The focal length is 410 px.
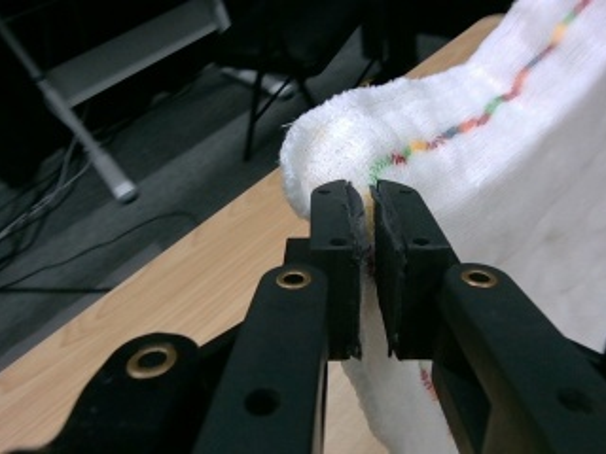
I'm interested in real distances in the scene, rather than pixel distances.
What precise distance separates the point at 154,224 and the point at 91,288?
276 mm

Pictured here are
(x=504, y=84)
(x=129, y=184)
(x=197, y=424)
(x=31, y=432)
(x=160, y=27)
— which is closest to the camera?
(x=197, y=424)

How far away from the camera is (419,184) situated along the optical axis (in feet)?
0.402

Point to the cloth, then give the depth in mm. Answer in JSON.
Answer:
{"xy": [517, 161], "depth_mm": 150}

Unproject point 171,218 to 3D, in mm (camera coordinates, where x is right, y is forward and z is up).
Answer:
(-442, 1420, 29)

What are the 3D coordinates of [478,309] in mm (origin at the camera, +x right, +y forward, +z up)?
(28, 64, -13)

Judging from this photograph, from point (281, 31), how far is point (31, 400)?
1099 mm

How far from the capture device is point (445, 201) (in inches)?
4.94

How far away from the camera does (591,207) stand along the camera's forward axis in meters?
0.185

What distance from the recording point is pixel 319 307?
0.067m

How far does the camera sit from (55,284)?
1.333 meters

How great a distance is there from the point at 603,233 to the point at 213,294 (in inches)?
10.02

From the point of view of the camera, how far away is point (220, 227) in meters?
0.364

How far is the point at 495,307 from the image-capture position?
0.064 m

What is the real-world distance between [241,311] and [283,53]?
952 millimetres

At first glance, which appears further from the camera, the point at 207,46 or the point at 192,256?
the point at 207,46

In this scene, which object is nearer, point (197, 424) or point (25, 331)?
point (197, 424)

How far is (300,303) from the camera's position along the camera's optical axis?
0.225ft
